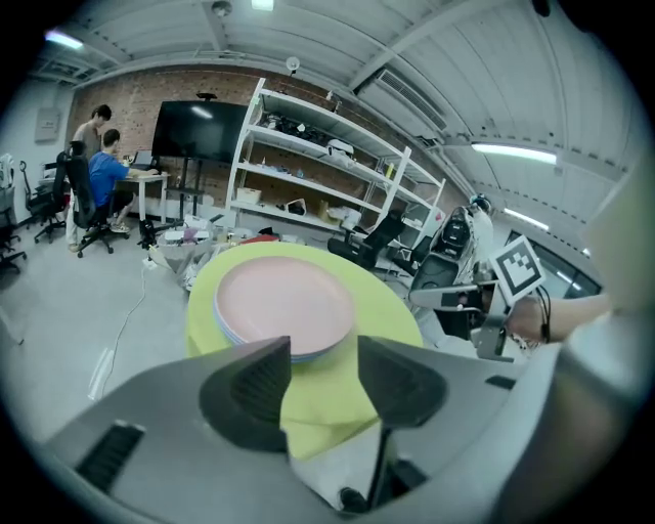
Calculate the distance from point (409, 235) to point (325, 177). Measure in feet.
6.0
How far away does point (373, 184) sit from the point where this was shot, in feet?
7.8
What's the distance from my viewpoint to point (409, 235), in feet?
8.7
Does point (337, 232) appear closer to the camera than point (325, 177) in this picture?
no
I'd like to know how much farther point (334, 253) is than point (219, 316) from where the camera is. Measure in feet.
4.7
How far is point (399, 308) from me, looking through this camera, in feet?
1.5
